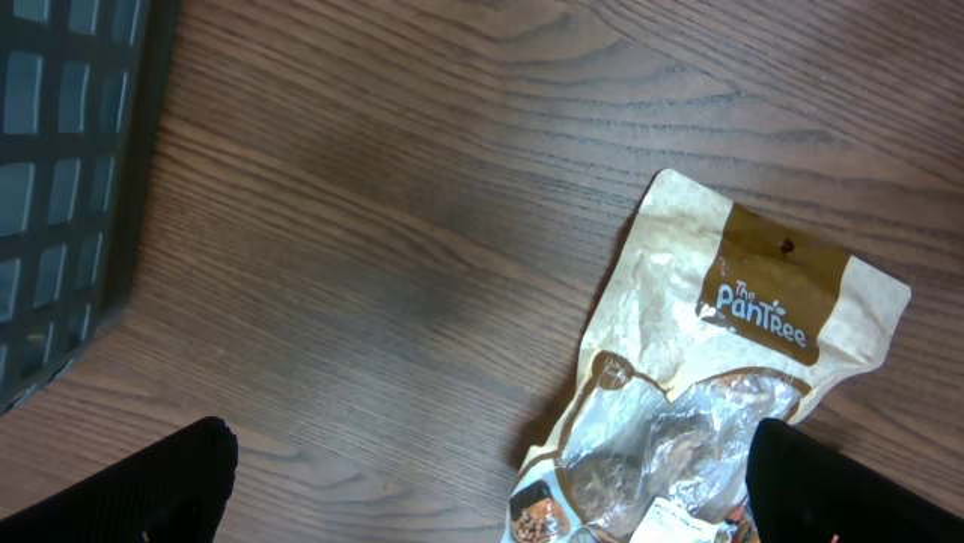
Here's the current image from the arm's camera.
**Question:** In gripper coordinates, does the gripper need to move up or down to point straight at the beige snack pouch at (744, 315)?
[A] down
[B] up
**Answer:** [A] down

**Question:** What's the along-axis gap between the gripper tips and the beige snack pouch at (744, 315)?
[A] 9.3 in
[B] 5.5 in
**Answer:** [B] 5.5 in

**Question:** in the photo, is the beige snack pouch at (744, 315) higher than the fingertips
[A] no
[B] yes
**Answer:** [B] yes

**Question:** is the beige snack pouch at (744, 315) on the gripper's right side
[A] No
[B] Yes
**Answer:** [B] Yes

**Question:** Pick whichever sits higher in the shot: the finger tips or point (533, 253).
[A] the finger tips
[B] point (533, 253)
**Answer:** [B] point (533, 253)

